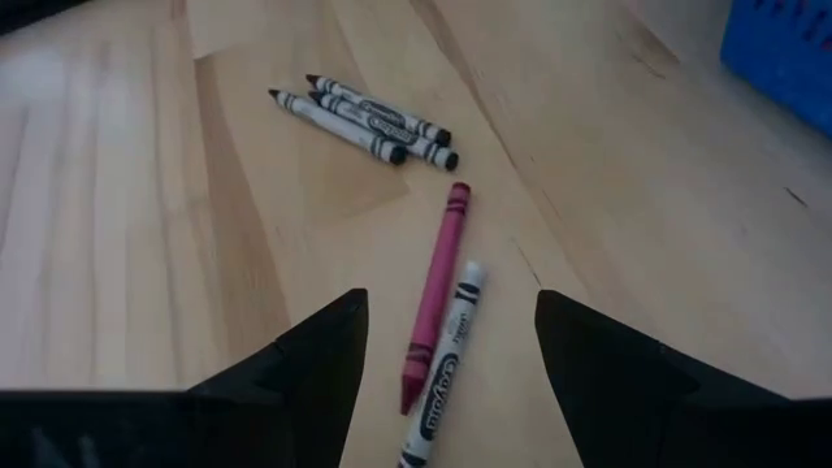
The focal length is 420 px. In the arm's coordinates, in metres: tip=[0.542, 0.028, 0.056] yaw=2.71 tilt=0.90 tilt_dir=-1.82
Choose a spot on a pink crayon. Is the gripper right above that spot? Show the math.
Pink crayon: at (440, 273)
Going straight down, the gripper lands at: (478, 358)
Gap right in the picture ≈ -0.011 m
Gap up in the picture ≈ 0.031 m
Picture right, in the arm's axes = (cos(yaw), sin(yaw)) = (cos(2.71), sin(2.71)) = (-0.908, 0.418)
Picture up, in the arm's axes = (-sin(yaw), cos(yaw)) = (-0.418, -0.908)
Move = gap right × picture right + gap up × picture up = -0.011 × (-0.908, 0.418) + 0.031 × (-0.418, -0.908) = (-0.003, -0.033) m
New position = tip + move = (0.542, 0.028) + (-0.003, -0.033) = (0.539, -0.005) m
Distance to move = √((-0.003)² + (-0.033)²) = 0.033 m
Lined up (within 0.02 m)? 0.033 ≥ 0.02, so no
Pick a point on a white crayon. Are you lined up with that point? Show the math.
White crayon: at (425, 148)
Going straight down, the gripper lands at: (478, 358)
Gap right in the picture ≈ -0.015 m
Gap up in the picture ≈ 0.091 m
Picture right, in the arm's axes = (cos(yaw), sin(yaw)) = (cos(2.71), sin(2.71)) = (-0.908, 0.418)
Picture up, in the arm's axes = (-sin(yaw), cos(yaw)) = (-0.418, -0.908)
Move = gap right × picture right + gap up × picture up = -0.015 × (-0.908, 0.418) + 0.091 × (-0.418, -0.908) = (-0.024, -0.089) m
New position = tip + move = (0.542, 0.028) + (-0.024, -0.089) = (0.518, -0.061) m
Distance to move = √((-0.024)² + (-0.089)²) = 0.092 m
Lined up (within 0.02 m)? 0.092 ≥ 0.02, so no
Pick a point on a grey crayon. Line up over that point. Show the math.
Grey crayon: at (382, 148)
Going straight down, the gripper lands at: (478, 358)
Gap right in the picture ≈ -0.035 m
Gap up in the picture ≈ 0.094 m
Picture right, in the arm's axes = (cos(yaw), sin(yaw)) = (cos(2.71), sin(2.71)) = (-0.908, 0.418)
Picture up, in the arm's axes = (-sin(yaw), cos(yaw)) = (-0.418, -0.908)
Move = gap right × picture right + gap up × picture up = -0.035 × (-0.908, 0.418) + 0.094 × (-0.418, -0.908) = (-0.008, -0.100) m
New position = tip + move = (0.542, 0.028) + (-0.008, -0.100) = (0.534, -0.072) m
Distance to move = √((-0.008)² + (-0.100)²) = 0.100 m
Lined up already (within 0.02 m)? 0.100 ≥ 0.02, so no
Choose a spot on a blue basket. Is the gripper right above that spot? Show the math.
Blue basket: at (778, 34)
Going straight down, the gripper lands at: (478, 358)
Gap right in the picture ≈ 0.123 m
Gap up in the picture ≈ 0.105 m
Picture right, in the arm's axes = (cos(yaw), sin(yaw)) = (cos(2.71), sin(2.71)) = (-0.908, 0.418)
Picture up, in the arm's axes = (-sin(yaw), cos(yaw)) = (-0.418, -0.908)
Move = gap right × picture right + gap up × picture up = 0.123 × (-0.908, 0.418) + 0.105 × (-0.418, -0.908) = (-0.156, -0.044) m
New position = tip + move = (0.542, 0.028) + (-0.156, -0.044) = (0.386, -0.016) m
Distance to move = √((-0.156)² + (-0.044)²) = 0.162 m
Lined up (within 0.02 m)? 0.162 ≥ 0.02, so no
